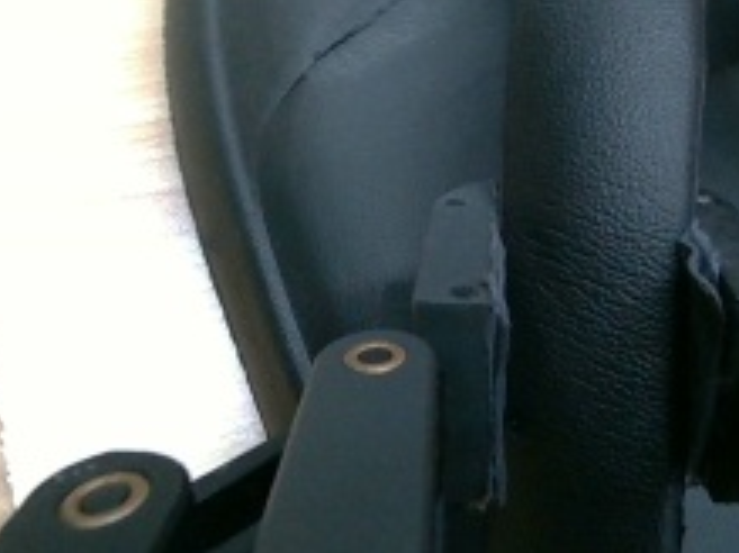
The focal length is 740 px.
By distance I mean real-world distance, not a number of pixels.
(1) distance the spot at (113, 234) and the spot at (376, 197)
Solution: around 0.048 metres
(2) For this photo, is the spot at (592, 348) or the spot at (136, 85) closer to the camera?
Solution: the spot at (592, 348)
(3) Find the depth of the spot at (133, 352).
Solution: around 0.131 metres
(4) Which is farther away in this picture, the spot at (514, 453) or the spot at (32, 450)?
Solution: the spot at (32, 450)
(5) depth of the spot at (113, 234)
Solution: around 0.135 metres
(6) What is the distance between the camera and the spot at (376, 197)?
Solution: around 0.118 metres
